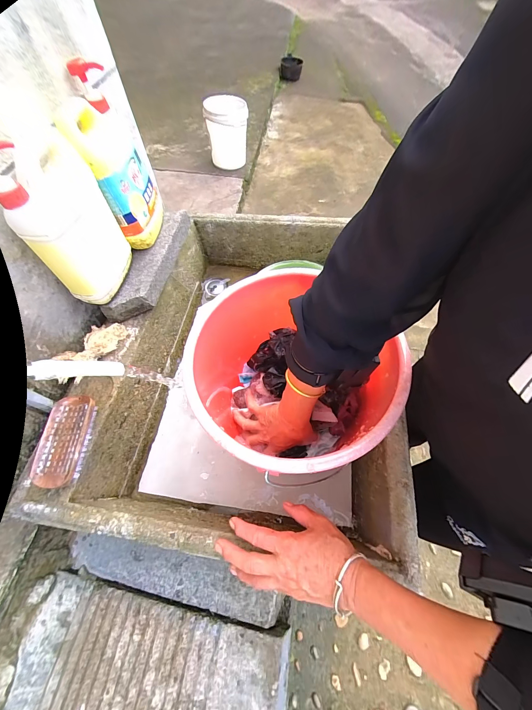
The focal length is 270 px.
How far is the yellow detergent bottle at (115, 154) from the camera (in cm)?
47.7
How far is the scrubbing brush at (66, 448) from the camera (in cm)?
40.9
